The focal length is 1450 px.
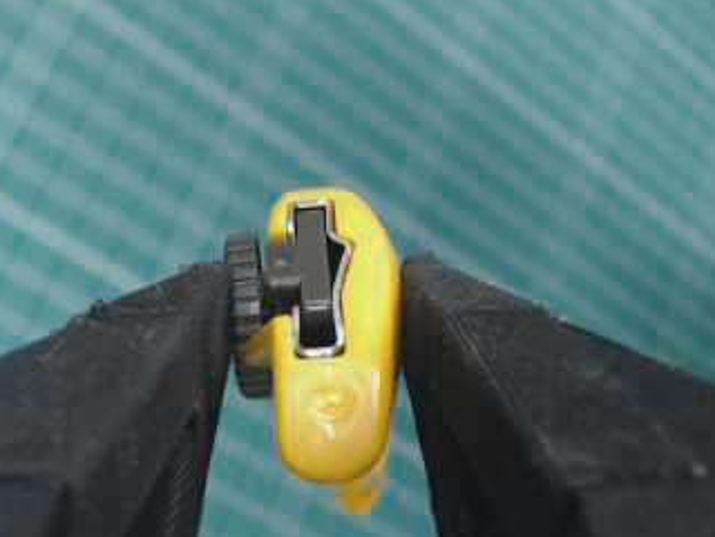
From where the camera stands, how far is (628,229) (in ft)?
1.257

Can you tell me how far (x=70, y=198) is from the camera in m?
0.287

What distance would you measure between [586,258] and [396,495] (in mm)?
87

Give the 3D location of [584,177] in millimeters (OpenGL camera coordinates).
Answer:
(58, 23, -375)

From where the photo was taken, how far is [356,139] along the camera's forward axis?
1.090ft

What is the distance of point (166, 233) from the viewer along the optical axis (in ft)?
0.980

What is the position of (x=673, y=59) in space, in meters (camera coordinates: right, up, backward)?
(0.087, 0.057, -0.402)

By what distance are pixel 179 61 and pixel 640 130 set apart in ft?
0.463

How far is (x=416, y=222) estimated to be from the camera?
0.339 m

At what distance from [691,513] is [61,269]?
0.219 metres

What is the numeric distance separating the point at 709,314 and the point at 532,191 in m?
0.069

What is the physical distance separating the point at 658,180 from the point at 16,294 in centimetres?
18.8

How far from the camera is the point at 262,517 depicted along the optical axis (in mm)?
303

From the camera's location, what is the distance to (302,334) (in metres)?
0.151

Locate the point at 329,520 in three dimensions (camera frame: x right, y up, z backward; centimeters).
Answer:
(-0.6, -5.4, -31.3)

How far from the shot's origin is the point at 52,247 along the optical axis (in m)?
0.283

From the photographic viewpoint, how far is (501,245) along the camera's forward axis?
1.164 feet

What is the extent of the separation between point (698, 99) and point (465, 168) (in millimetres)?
91
